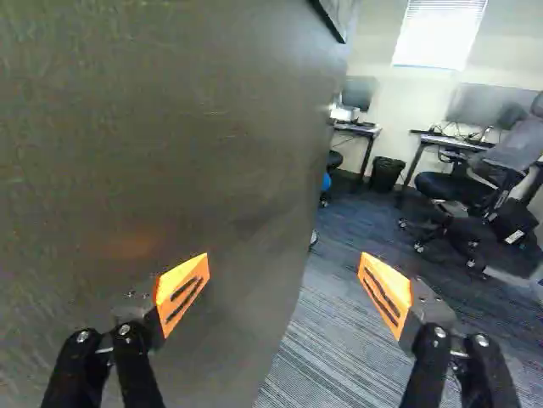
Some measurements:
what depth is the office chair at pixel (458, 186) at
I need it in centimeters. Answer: around 146.2 cm
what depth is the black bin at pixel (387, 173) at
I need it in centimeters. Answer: around 256.1 cm
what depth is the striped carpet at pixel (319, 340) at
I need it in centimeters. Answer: around 97.4 cm
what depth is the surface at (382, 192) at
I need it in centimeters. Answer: around 263.6 cm
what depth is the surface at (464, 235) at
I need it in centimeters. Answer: around 185.0 cm
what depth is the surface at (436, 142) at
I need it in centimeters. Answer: around 194.1 cm
